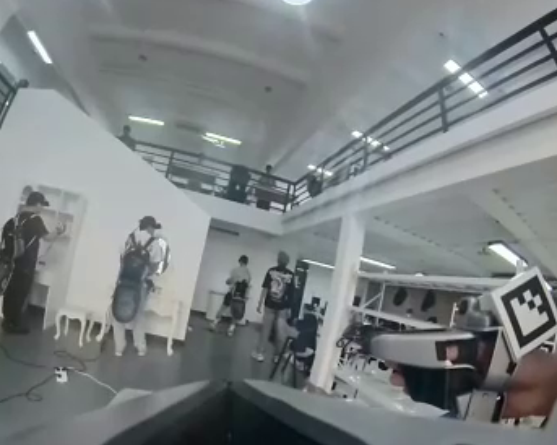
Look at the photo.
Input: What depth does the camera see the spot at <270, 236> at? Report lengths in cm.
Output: 604 cm
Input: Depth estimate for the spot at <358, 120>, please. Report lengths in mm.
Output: 6450 mm
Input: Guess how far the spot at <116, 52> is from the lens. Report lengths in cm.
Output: 480 cm
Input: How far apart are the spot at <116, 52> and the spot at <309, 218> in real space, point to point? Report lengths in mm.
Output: 6106 mm
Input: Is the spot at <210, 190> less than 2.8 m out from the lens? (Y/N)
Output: N
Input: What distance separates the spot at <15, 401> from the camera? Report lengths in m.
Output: 0.80 m
